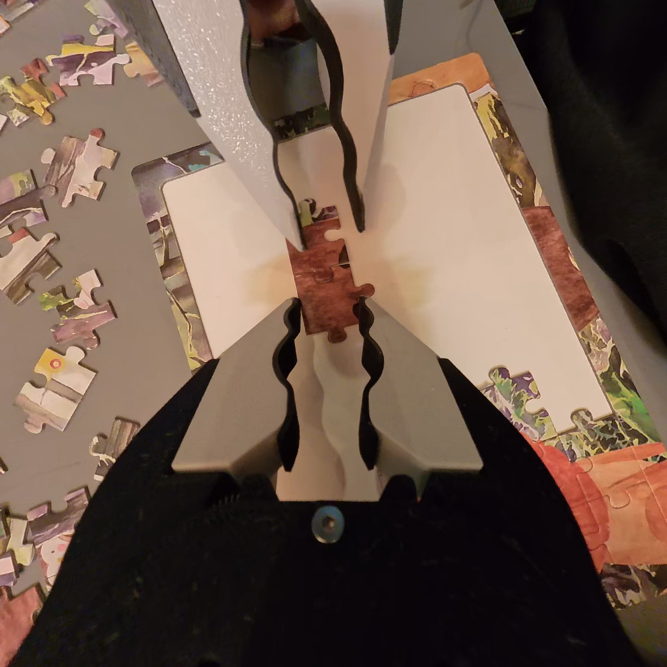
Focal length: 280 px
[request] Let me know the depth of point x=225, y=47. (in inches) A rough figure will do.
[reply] 3
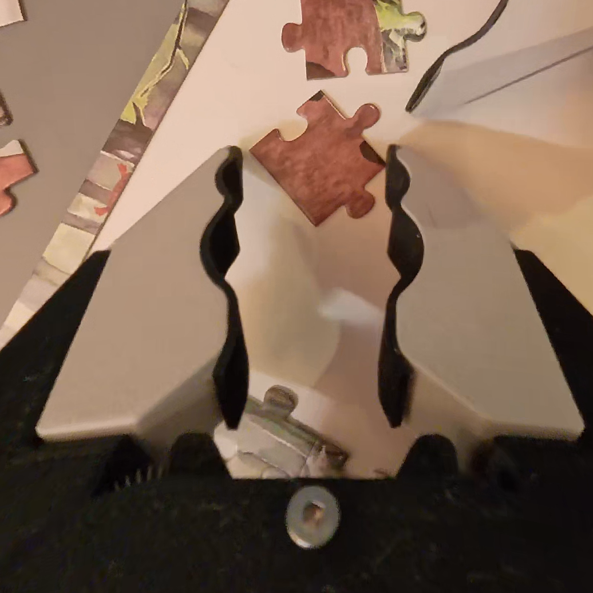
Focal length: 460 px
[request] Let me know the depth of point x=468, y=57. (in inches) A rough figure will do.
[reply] 4
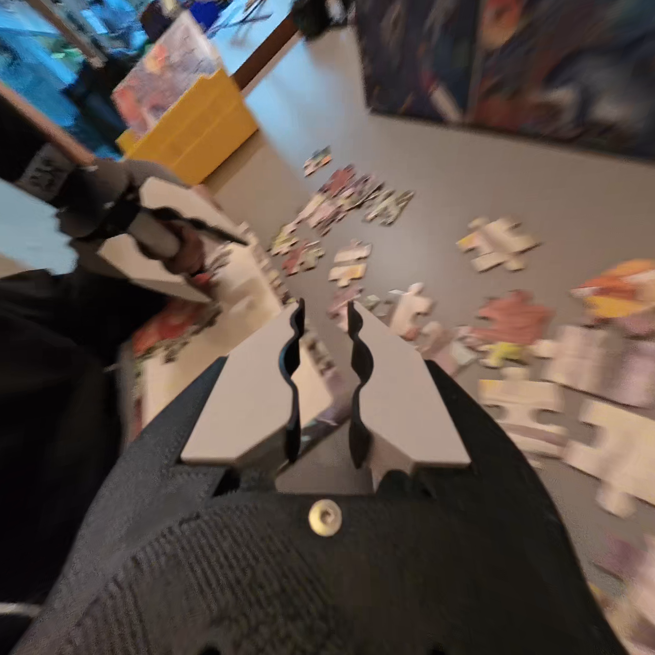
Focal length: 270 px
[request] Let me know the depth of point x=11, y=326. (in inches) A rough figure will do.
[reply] 11
